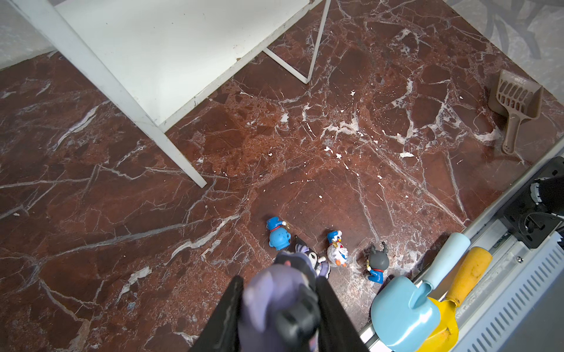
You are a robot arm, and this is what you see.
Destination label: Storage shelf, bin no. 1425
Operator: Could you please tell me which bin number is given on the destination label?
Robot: The label gives bin no. 1425.
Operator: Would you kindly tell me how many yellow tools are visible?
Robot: There is one yellow tool.
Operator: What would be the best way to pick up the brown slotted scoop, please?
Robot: Grip it by its handle.
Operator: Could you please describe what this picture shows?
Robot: Several small colourful figurines sit on a reddish-brown marbled floor near some scoops and a white panel, with a dark gripper and a blurry purple shape in the foreground.
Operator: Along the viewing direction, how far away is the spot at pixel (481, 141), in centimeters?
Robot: about 40.2 centimetres
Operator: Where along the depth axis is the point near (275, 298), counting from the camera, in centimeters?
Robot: about 7.2 centimetres
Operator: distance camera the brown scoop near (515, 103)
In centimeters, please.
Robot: about 40.6 centimetres
